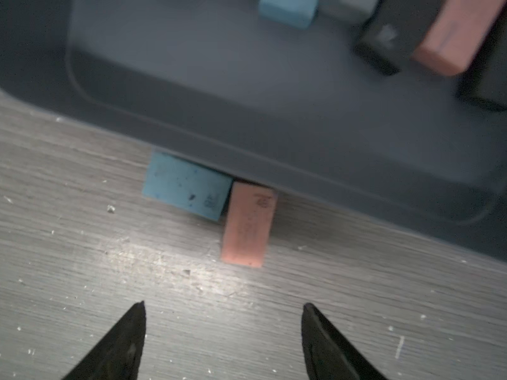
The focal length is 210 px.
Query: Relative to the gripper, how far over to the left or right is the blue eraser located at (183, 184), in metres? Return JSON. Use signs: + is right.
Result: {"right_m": -0.024}
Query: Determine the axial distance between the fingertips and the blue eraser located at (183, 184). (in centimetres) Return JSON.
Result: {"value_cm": 4.0}
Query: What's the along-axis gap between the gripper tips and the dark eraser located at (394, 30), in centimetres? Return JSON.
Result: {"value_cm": 5.7}
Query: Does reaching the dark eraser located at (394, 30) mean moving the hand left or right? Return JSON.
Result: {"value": "right"}
